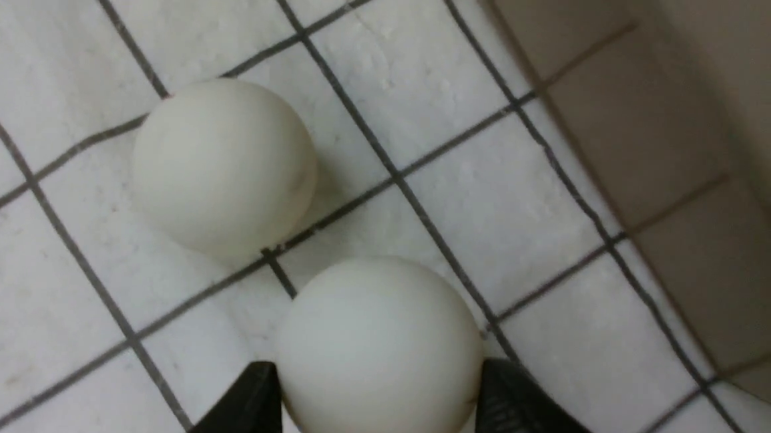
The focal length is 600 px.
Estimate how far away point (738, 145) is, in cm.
9.2
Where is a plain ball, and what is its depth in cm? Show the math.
Position in the image: (379, 350)
Opposite edges: (275, 362), (481, 362)
Apparent span = 481 - 275 = 206 px
Physical span ≈ 4.0 cm
Depth = focal length × physical span / apparent span = 600 × 4.0 / 206 = 11.7 cm
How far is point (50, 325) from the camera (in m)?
0.146
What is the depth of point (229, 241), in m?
0.125
